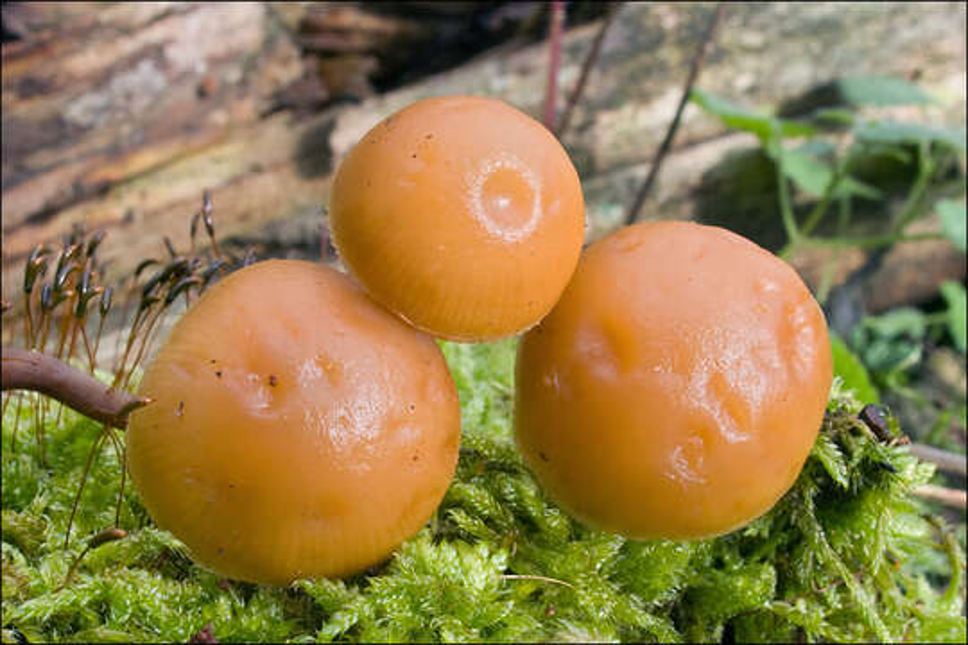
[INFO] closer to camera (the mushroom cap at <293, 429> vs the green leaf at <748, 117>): the mushroom cap
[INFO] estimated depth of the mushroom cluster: 8.0 cm
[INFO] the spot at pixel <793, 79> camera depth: 15.1 cm
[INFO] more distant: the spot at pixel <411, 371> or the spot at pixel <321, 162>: the spot at pixel <321, 162>
